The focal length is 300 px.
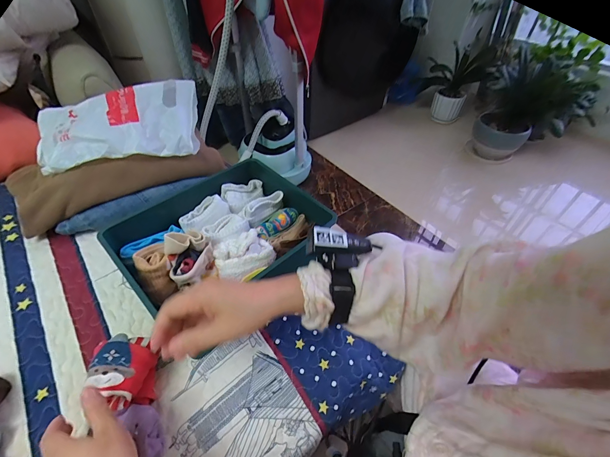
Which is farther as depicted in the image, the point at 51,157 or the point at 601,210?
the point at 601,210

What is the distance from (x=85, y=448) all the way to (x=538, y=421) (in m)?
0.416

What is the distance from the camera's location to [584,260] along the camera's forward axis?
0.725 feet

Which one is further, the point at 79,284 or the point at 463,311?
the point at 79,284

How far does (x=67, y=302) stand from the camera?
0.499 m

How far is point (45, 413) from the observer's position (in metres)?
0.391

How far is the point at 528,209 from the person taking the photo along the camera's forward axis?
2.316 meters

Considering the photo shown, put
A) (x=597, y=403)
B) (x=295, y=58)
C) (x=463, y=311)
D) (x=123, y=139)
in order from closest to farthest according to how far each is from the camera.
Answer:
1. (x=597, y=403)
2. (x=463, y=311)
3. (x=123, y=139)
4. (x=295, y=58)

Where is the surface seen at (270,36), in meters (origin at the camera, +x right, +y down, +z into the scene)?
(-0.129, -0.712, 1.119)

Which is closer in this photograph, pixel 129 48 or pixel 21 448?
pixel 21 448

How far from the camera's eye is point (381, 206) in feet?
4.389

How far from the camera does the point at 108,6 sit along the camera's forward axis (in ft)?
3.795

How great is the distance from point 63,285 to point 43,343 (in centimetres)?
10.3

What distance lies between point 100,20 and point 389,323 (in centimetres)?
155.5

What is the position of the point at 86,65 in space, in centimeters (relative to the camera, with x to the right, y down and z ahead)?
(-59.7, -44.7, 82.6)

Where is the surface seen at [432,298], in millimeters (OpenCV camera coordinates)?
(132, 73, 313)

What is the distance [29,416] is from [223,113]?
1.304 meters

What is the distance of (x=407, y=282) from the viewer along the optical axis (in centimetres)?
32.2

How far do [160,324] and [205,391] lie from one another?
179 millimetres

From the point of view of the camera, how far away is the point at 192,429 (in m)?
0.387

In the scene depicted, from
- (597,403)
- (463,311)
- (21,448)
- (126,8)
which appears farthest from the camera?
(126,8)

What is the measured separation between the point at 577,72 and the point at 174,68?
6.288 feet

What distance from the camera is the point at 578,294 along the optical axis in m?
0.219
